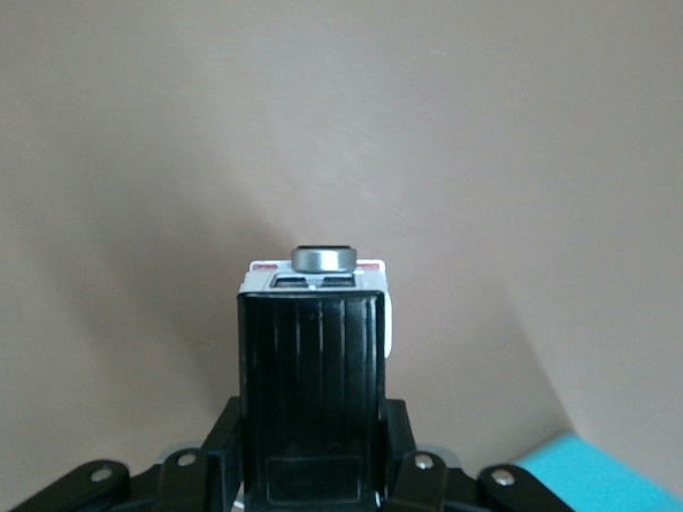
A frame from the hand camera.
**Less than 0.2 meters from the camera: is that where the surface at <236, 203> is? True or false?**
false

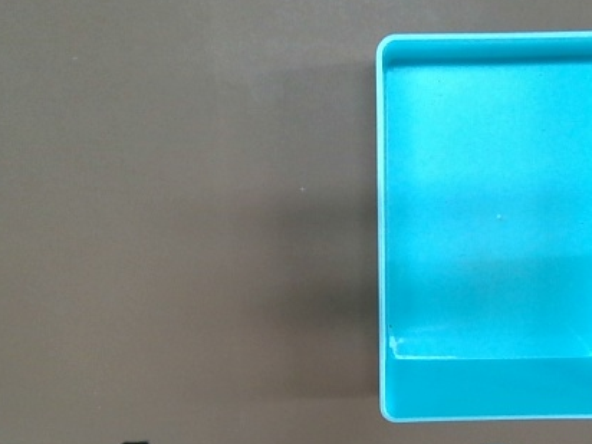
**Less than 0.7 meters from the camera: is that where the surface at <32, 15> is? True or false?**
true

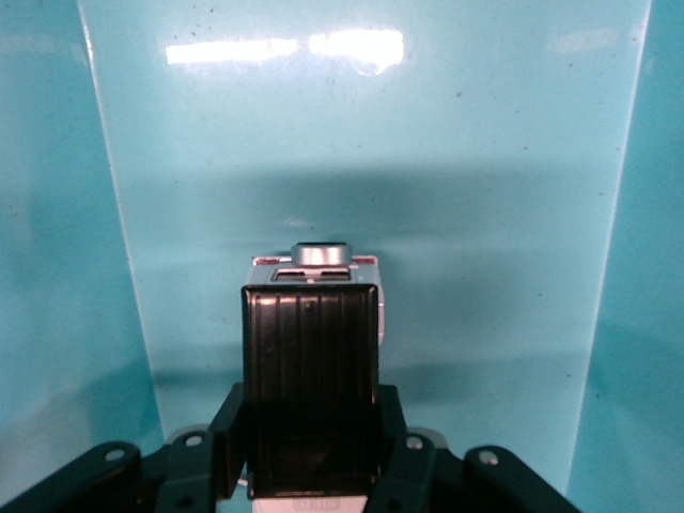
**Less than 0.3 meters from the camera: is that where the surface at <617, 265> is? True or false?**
true

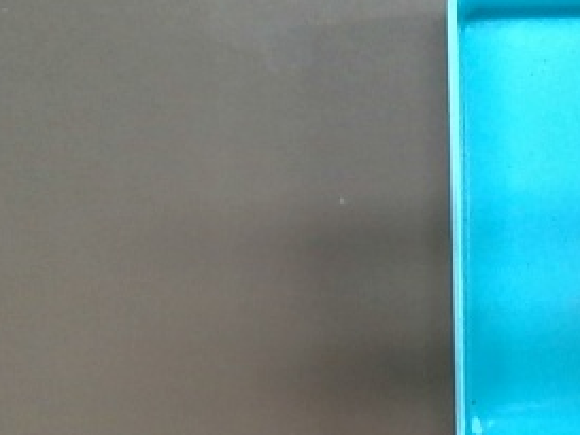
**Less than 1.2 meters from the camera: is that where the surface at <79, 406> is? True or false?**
true

